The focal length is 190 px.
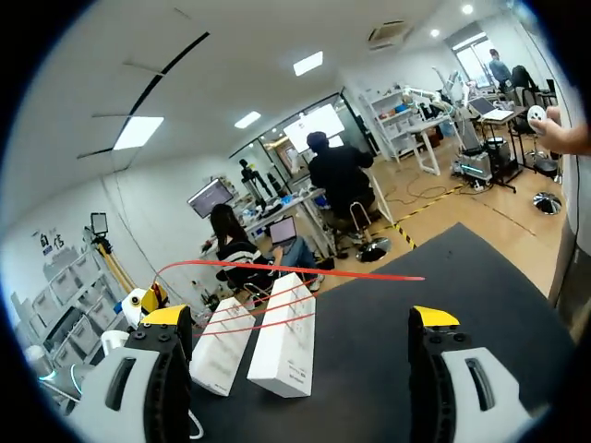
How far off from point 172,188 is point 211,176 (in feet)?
4.859

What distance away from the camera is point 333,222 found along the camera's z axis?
174.5cm

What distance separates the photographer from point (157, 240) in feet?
7.763

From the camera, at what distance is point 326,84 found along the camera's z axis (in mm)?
4116

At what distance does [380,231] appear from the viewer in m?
2.029

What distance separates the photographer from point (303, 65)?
2639 mm

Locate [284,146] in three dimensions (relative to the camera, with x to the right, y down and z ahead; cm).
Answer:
(-47.9, -245.0, 563.0)

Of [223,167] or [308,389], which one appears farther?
[223,167]

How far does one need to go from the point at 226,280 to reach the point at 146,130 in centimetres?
219.9

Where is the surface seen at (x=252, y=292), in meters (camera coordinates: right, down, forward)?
(-0.335, 0.463, 1.281)

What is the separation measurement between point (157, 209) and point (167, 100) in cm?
176.8

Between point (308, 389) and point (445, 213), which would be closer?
point (308, 389)

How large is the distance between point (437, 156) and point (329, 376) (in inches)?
154.33

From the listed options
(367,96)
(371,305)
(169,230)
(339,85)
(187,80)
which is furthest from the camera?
(339,85)

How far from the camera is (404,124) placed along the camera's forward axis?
11.627ft

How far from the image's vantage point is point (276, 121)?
5.441m

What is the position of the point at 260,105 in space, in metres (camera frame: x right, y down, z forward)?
(-0.898, -2.729, 3.751)

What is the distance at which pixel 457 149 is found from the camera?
256.6cm

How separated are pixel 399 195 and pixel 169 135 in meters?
3.751

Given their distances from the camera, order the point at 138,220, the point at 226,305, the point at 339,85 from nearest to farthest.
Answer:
the point at 226,305
the point at 138,220
the point at 339,85

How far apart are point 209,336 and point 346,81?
493.6 centimetres

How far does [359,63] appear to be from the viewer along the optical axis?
3161mm

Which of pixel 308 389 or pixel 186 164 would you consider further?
pixel 186 164
